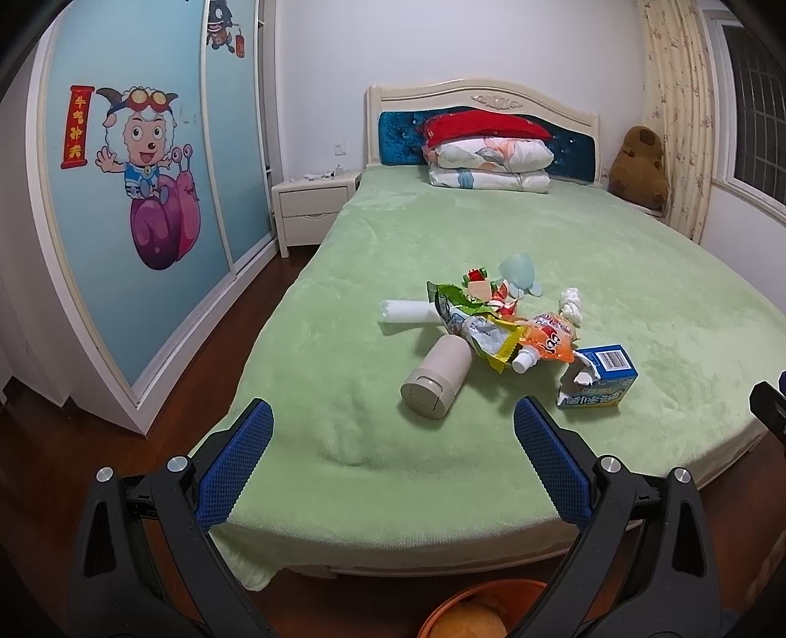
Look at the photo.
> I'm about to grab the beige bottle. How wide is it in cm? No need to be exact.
4
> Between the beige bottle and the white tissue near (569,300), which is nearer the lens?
beige bottle
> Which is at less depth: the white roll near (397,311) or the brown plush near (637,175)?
white roll
